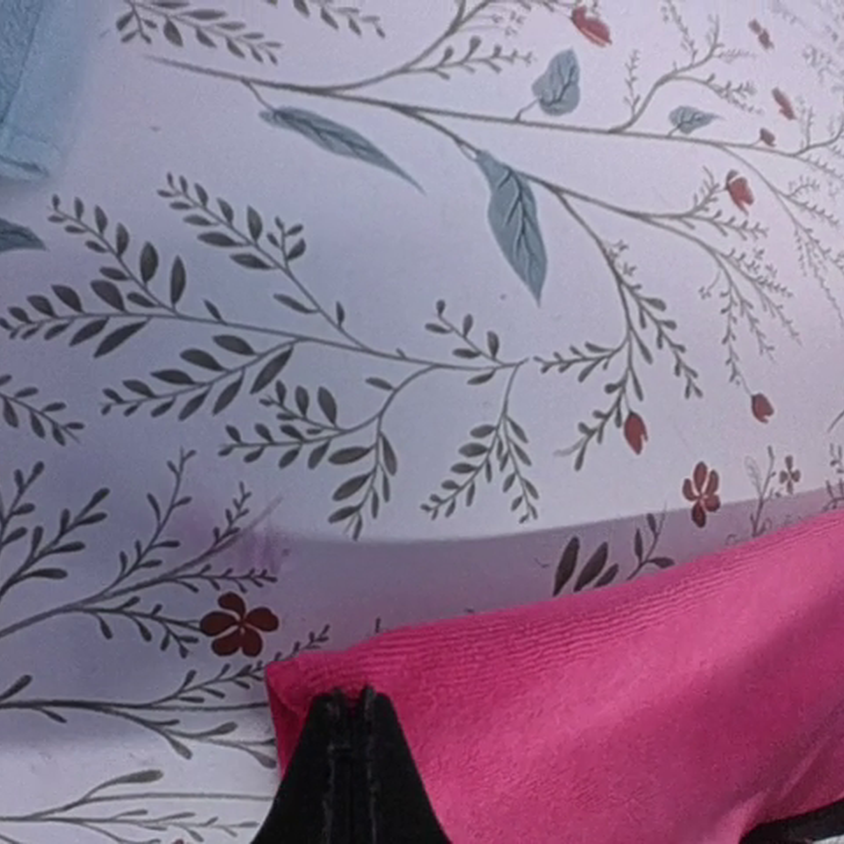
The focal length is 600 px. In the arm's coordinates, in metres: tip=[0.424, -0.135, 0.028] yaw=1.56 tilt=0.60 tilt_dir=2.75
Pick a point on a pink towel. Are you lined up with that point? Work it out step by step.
Pink towel: at (700, 702)
Going straight down, the gripper lands at: (329, 683)
Gap right in the picture: about 0.097 m
Gap up in the picture: about -0.020 m
Picture right, in the arm's axes = (cos(yaw), sin(yaw)) = (cos(1.56), sin(1.56)) = (0.011, 1.000)
Picture up, in the arm's axes = (-sin(yaw), cos(yaw)) = (-1.000, 0.011)
Move = gap right * picture right + gap up * picture up = 0.097 * (0.011, 1.000) + (-0.020) * (-1.000, 0.011) = (0.021, 0.097) m
Target = tip + move = (0.424, -0.135) + (0.021, 0.097) = (0.445, -0.038) m
Length of the move = sqrt(0.021^2 + 0.097^2) = 0.099 m
Lined up (within 0.02 m)? 0.099 >= 0.02, so no
